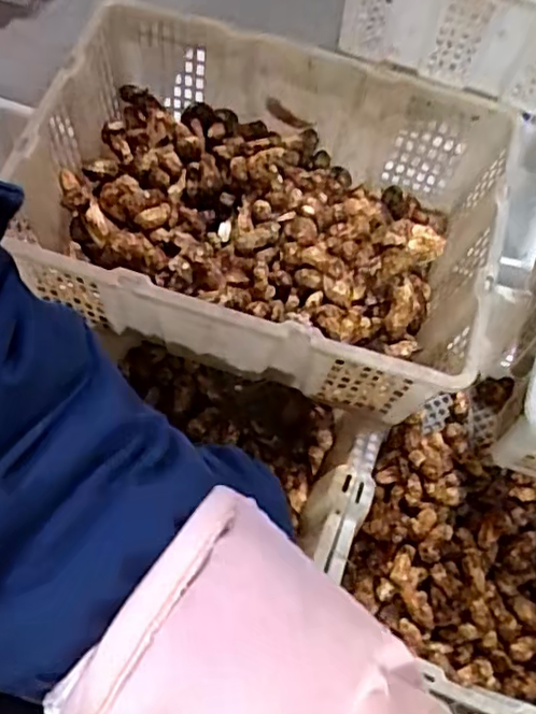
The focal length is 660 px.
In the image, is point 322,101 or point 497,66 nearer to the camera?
point 322,101

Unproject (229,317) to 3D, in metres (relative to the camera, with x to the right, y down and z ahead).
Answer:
(-0.035, -0.035, 0.607)

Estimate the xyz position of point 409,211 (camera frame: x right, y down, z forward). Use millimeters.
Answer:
(175, -180, 855)

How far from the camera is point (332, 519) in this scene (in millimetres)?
695

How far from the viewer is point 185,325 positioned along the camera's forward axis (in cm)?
64.8

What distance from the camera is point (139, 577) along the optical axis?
0.813 ft

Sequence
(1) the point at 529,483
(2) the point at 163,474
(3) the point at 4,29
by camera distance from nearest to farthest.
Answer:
1. (2) the point at 163,474
2. (1) the point at 529,483
3. (3) the point at 4,29

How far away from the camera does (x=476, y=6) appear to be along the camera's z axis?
88.3 centimetres

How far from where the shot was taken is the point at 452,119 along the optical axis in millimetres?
772

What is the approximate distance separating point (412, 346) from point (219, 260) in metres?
0.234

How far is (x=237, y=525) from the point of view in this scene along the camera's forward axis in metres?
0.273

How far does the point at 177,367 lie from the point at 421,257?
13.88 inches

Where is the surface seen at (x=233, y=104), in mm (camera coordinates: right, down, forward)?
(-45, -312, 851)

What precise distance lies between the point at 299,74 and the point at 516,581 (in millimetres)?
641

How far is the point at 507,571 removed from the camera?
799 millimetres

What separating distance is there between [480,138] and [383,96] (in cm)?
12.0

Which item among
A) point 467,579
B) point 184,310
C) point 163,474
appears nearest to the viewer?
point 163,474

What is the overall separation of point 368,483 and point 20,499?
0.521m

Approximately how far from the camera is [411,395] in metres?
0.684

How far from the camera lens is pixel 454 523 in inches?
32.24

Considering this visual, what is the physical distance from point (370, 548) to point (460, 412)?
0.797 ft

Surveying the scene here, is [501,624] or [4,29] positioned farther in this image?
[4,29]
